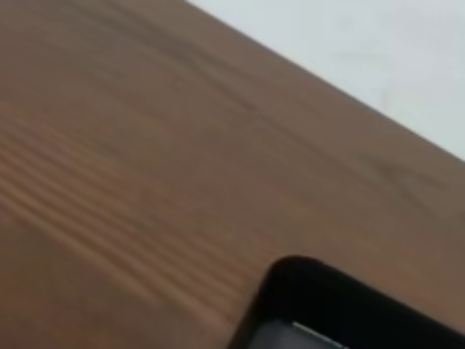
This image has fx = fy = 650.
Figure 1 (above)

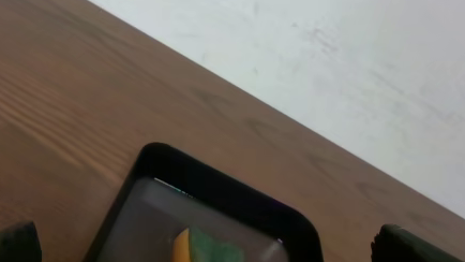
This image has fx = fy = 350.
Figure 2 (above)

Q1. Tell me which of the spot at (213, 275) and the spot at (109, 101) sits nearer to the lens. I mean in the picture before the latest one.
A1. the spot at (213, 275)

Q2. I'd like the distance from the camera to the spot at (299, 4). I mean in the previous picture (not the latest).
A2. 0.598 m

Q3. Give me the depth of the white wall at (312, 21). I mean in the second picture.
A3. 0.555 m

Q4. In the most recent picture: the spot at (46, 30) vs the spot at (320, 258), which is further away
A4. the spot at (46, 30)

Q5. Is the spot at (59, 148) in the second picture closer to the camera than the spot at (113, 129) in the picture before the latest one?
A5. yes

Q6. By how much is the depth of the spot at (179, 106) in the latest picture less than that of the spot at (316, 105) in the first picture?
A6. 0.098 m

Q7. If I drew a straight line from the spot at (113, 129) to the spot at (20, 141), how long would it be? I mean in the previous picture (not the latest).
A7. 0.059 m

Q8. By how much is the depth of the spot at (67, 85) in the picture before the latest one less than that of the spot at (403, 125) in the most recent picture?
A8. 0.162 m

